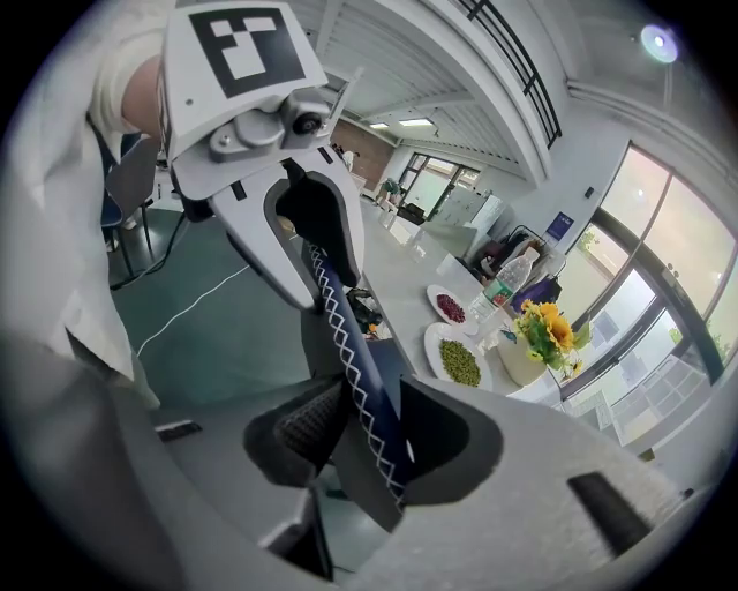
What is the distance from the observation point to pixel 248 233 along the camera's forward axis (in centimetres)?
8.7

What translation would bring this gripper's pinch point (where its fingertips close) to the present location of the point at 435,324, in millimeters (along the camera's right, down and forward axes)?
(124, 9, 192)

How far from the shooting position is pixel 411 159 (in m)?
5.266

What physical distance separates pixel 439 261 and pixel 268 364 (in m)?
0.971

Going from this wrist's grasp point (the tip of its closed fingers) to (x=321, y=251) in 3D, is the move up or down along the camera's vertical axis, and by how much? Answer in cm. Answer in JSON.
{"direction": "up", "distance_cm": 9.1}

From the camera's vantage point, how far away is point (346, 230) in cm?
13.4

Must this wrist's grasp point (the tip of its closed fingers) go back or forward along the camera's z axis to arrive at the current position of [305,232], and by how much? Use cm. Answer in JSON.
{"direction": "forward", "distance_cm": 6.7}

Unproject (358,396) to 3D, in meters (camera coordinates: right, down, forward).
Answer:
(-0.007, 0.063, 0.094)

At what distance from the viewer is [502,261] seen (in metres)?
2.450

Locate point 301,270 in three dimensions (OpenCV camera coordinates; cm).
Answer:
(-4.5, -1.3, 11.1)

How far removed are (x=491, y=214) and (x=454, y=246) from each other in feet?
3.038

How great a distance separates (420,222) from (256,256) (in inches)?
127.72

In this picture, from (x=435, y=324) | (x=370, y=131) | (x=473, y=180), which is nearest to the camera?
(x=435, y=324)

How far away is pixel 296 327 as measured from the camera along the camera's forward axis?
1038 millimetres

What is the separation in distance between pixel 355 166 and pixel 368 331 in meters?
6.575

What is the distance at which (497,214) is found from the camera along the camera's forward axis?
2.580 metres

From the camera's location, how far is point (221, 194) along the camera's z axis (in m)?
0.083

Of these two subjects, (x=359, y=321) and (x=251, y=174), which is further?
(x=359, y=321)

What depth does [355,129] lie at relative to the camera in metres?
4.749

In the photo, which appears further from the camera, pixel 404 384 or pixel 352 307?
pixel 352 307

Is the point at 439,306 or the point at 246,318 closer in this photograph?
the point at 439,306

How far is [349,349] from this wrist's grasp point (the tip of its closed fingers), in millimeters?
16

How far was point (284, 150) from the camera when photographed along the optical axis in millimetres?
94

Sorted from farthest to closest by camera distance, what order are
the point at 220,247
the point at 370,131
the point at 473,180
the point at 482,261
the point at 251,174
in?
the point at 370,131
the point at 473,180
the point at 482,261
the point at 220,247
the point at 251,174

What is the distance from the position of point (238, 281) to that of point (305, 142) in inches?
50.95

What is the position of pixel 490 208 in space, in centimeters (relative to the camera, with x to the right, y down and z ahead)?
(223.3, -151.7, 268.1)

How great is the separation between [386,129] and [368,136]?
722mm
